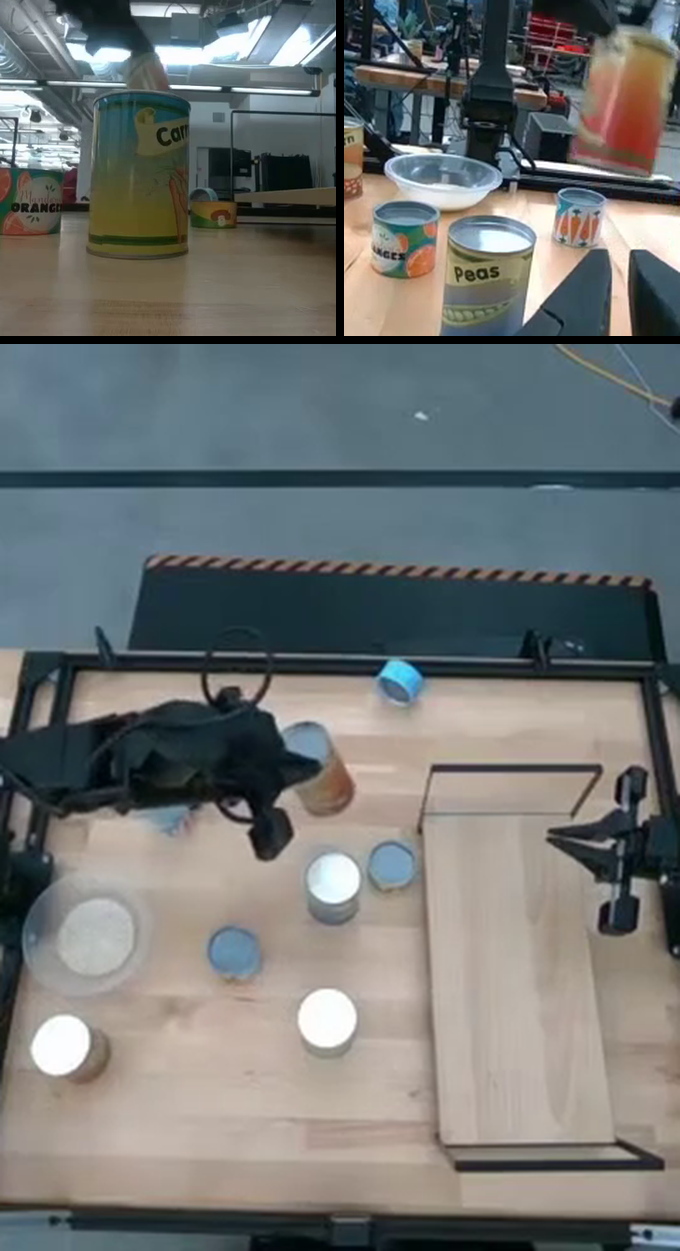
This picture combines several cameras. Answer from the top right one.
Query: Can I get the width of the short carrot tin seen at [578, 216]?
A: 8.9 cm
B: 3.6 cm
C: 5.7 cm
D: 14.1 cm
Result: C: 5.7 cm
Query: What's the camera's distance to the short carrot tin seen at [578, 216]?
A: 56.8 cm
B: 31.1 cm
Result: A: 56.8 cm
